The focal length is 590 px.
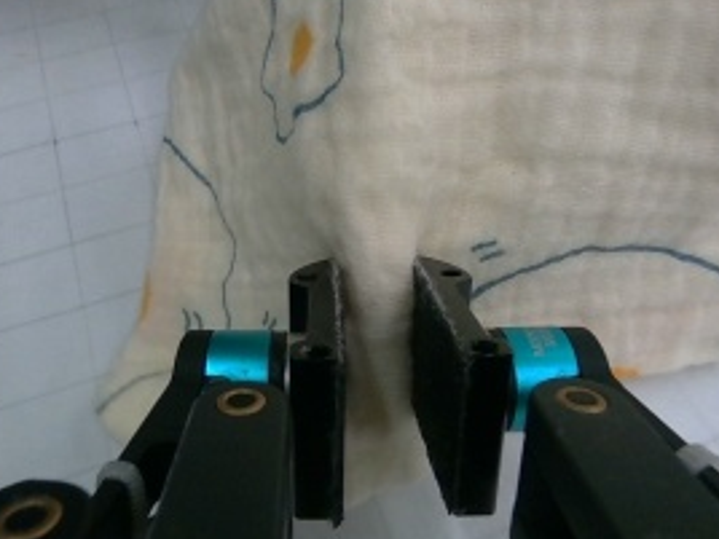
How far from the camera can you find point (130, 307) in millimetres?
134

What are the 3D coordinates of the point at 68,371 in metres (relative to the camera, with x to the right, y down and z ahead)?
(-0.065, 0.023, 0.125)

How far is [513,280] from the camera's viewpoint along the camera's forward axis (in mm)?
120

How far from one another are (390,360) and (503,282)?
0.034 metres

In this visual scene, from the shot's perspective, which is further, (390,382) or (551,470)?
(390,382)

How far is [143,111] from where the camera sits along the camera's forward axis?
17.2 centimetres

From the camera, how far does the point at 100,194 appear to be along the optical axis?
153 mm

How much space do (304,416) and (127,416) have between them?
64 millimetres

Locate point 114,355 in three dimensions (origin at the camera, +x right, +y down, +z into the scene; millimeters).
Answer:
(-56, 19, 127)

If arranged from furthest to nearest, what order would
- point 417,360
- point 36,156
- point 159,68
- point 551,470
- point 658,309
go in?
point 159,68 > point 36,156 > point 658,309 > point 417,360 > point 551,470

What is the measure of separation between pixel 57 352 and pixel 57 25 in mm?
128

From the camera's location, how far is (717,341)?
12.3cm

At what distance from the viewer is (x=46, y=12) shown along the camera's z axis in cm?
19.8

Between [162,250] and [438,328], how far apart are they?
0.080 metres

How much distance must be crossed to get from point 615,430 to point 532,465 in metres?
0.011

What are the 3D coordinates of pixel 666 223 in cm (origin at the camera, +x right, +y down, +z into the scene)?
(6.7, -1.0, 13.4)

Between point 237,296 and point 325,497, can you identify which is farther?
point 237,296

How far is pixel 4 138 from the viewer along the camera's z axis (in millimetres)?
163

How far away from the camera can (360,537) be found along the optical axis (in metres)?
0.110

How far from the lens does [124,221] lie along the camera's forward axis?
14.9 cm

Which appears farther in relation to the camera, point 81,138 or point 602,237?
point 81,138

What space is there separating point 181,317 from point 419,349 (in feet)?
0.185

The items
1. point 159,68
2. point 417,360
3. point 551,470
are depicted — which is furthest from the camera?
point 159,68
